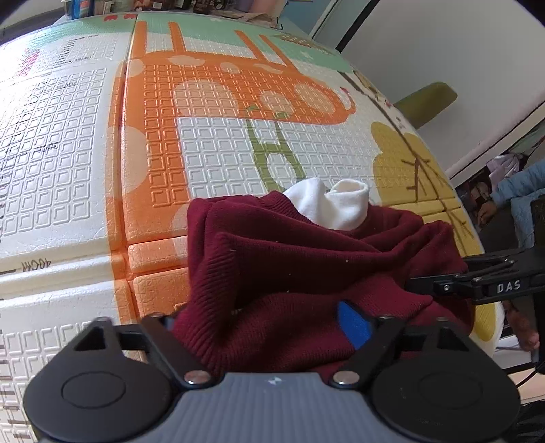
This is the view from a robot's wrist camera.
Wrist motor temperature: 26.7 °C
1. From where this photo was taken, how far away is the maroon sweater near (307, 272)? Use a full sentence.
The maroon sweater near (307, 272) is at a depth of 0.141m.
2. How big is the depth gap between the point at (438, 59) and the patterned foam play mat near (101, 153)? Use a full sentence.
The point at (438, 59) is farther from the camera than the patterned foam play mat near (101, 153) by 0.874m.
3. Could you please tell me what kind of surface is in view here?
It is a textured, padded-looking mat with colourful printed patterns.
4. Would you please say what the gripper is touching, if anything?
The gripper appears to be touching a piece of folded fabric.
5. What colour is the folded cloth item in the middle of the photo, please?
The folded cloth item is mostly maroon, with a white part at the top.
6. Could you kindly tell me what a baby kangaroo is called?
A baby kangaroo is called a joey.
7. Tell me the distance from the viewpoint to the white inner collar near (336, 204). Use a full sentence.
Seen from the camera, the white inner collar near (336, 204) lies at a depth of 0.203m.
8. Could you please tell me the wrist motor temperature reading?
The wrist motor temperature is 26.7 °C.
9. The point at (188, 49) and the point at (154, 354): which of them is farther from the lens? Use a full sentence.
Measured from the camera, the farther of the point at (188, 49) and the point at (154, 354) is the point at (188, 49).
